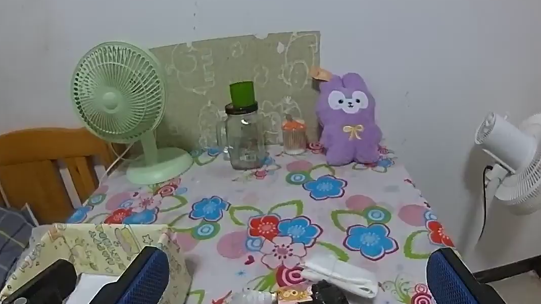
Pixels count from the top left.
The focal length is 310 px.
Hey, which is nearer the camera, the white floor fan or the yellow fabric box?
The yellow fabric box.
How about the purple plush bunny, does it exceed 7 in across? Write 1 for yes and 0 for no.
0
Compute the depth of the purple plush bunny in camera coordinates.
Approximately 26.2 in.
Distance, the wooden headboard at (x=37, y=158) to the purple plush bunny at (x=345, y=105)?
Approximately 38.2 in.
